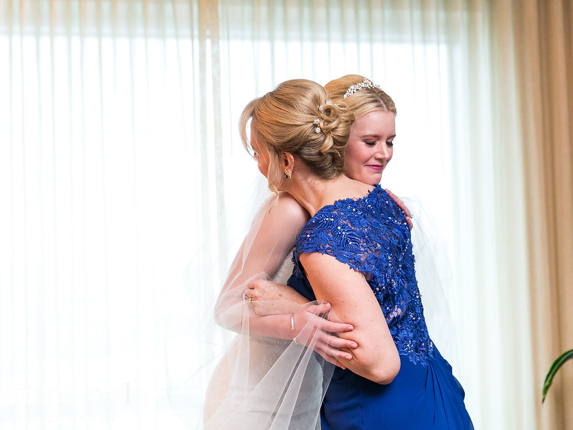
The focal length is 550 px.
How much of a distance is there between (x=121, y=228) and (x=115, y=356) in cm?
72

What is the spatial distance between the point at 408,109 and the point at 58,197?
83.6 inches

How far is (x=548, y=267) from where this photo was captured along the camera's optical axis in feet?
11.0

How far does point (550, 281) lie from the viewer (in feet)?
11.1

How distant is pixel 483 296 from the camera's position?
3.39 metres

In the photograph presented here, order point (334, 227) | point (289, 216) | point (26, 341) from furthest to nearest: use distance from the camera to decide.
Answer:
point (26, 341), point (289, 216), point (334, 227)

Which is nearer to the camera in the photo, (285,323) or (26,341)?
(285,323)

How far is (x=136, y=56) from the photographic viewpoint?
127 inches

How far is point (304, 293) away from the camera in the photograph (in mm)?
1507

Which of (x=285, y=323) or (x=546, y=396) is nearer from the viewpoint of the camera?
(x=285, y=323)

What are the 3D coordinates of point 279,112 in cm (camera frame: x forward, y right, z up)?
(140, -2, 26)

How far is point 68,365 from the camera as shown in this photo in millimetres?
3106

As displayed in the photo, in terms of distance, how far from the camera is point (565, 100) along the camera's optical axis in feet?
11.0

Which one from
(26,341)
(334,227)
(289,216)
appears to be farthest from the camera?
(26,341)

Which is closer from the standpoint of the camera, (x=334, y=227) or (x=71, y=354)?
(x=334, y=227)

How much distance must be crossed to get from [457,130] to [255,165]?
4.20 ft

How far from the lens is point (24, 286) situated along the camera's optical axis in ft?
10.2

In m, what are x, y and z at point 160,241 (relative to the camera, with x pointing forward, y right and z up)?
(3.18, -0.73, -0.15)

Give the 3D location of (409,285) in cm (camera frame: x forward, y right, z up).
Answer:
(145, 32, -18)

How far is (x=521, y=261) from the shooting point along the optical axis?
11.1 feet

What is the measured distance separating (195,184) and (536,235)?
207cm

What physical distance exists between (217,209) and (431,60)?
63.2 inches

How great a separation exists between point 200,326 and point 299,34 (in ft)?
7.17
